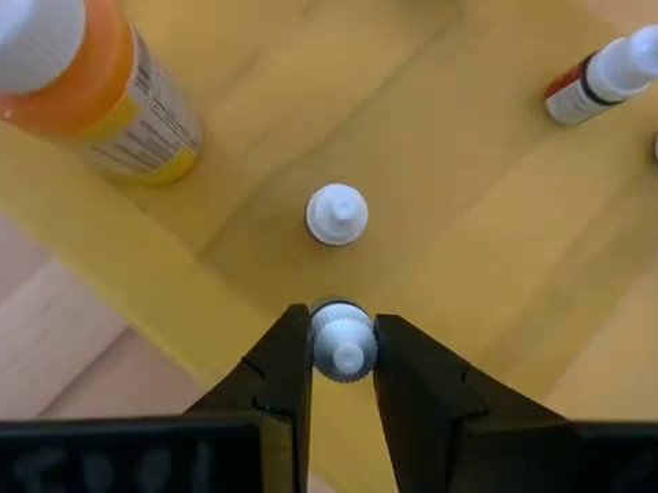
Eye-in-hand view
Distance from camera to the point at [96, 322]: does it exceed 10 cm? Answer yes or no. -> yes
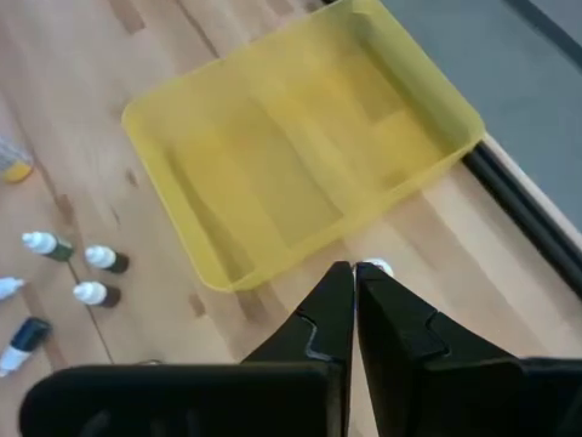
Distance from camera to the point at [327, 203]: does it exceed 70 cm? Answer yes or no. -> no
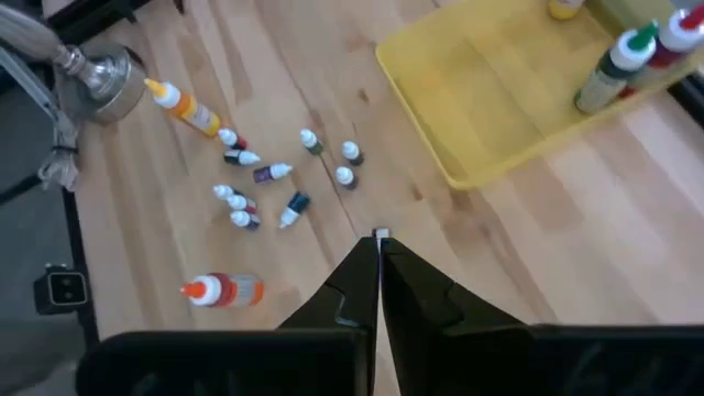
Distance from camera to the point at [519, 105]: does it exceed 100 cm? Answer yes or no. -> no
